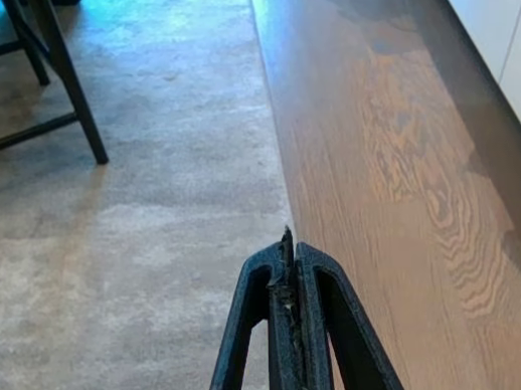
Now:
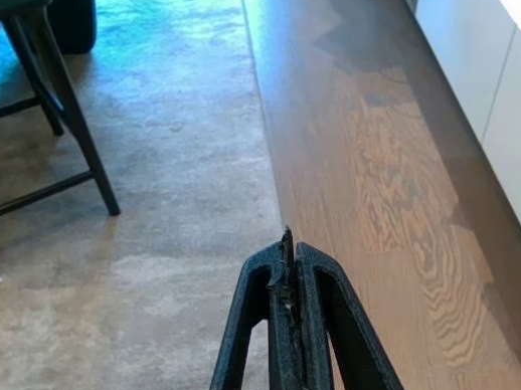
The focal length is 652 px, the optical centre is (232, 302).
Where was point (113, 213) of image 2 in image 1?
[101, 162]
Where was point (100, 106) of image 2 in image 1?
[89, 55]
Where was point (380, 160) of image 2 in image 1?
[389, 107]
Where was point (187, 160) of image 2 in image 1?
[181, 108]
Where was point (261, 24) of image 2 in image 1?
out of view
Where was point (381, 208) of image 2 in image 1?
[391, 156]
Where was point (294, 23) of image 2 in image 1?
out of view
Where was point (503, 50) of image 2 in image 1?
out of view
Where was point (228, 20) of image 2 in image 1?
out of view
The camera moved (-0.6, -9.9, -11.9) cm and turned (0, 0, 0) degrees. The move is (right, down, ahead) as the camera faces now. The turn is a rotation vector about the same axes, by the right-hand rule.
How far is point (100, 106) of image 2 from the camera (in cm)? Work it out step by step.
Match in image 1: (89, 55)
Lens distortion: small
Corrected for the turn = (89, 55) rotated by (0, 0, 0) degrees = (89, 55)
Disparity in y = 55 − 106 = -51 px
Pixels from centre = 55 − 302 = -247 px
Depth = (focal length × move down − pixels from centre × move ahead) ÷ disparity = (652 × (-9.9) − (-247) × (-11.9)) ÷ (-51) = (-6454.8 − 2939.3) ÷ (-51) = -9394.1 ÷ (-51) = 184.2 cm
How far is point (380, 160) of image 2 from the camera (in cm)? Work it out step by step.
Match in image 1: (389, 107)
Lens distortion: small
Corrected for the turn = (389, 107) rotated by (0, 0, 0) degrees = (389, 107)
Disparity in y = 107 − 160 = -53 px
Pixels from centre = 107 − 302 = -195 px
Depth = (focal length × move down − pixels from centre × move ahead) ÷ disparity = (652 × (-9.9) − (-195) × (-11.9)) ÷ (-53) = (-6454.8 − 2320.5) ÷ (-53) = -8775.3 ÷ (-53) = 165.6 cm
